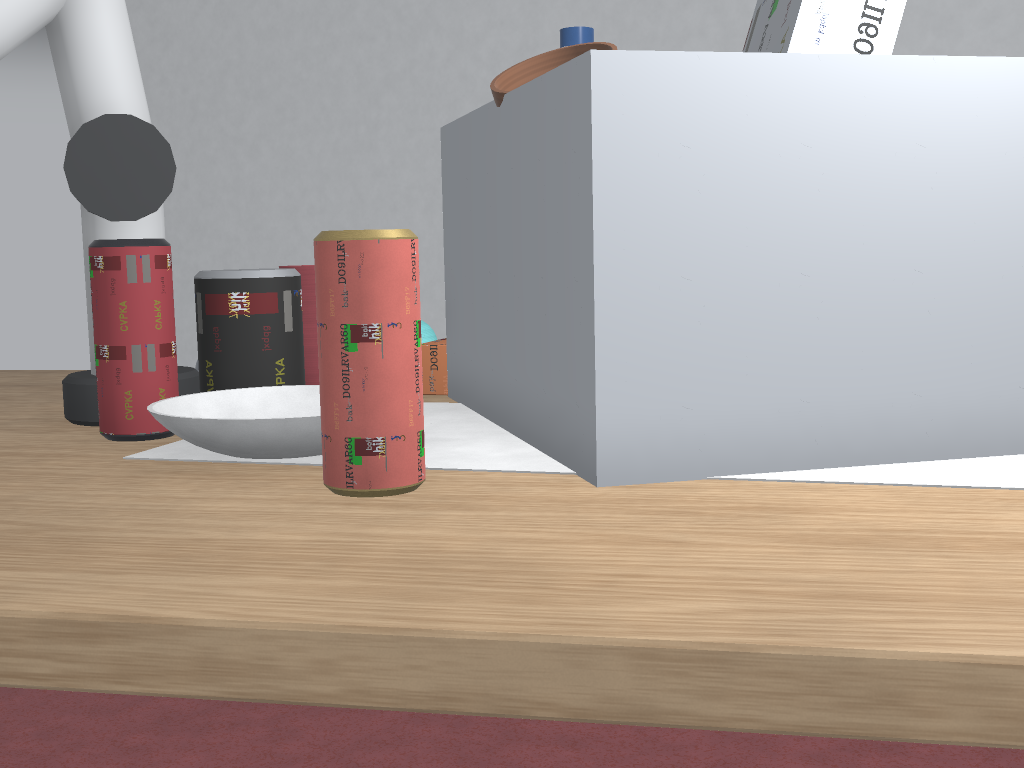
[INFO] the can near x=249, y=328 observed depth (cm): 83
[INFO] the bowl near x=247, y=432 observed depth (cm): 69
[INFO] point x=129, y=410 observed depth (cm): 80
